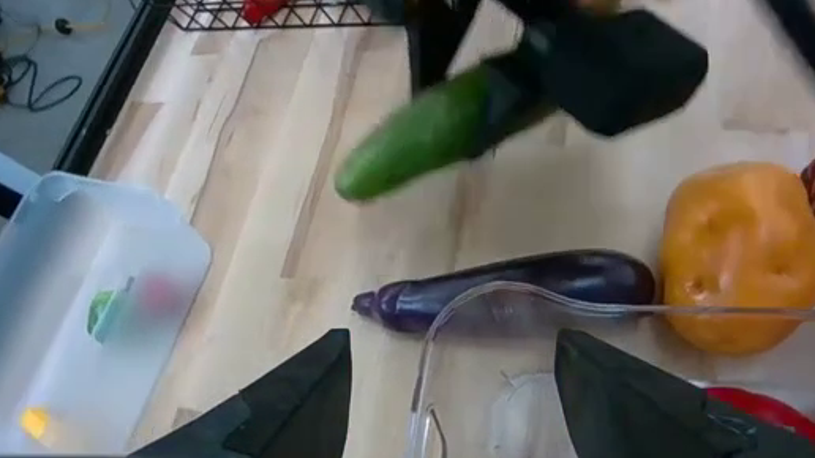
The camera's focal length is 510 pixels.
To grab the purple eggplant at (514, 274), should the operator jog the gripper to the right or left, as seen in the camera image?
A) right
B) left

A) right

Would a small move of the gripper to the camera's left take it farther from the purple eggplant at (514, 274)?
A) yes
B) no

A) yes

